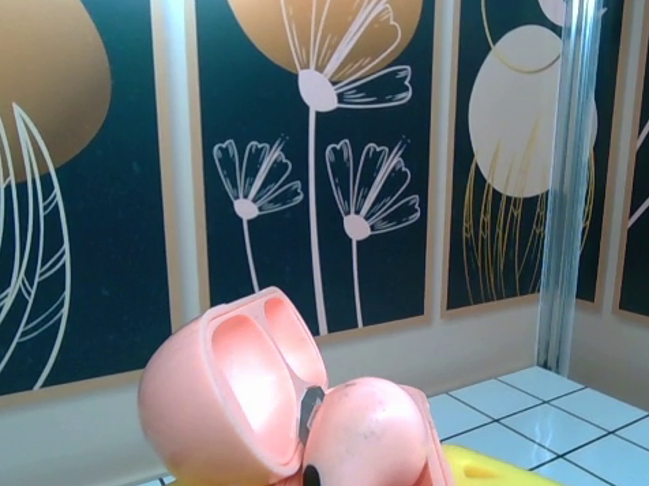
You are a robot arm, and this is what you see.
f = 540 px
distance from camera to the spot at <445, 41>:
71.3 cm.
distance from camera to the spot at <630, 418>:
67.0 cm.
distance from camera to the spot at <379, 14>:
66.0 cm.
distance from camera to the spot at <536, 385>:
77.5 cm.
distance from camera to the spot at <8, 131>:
49.8 cm.
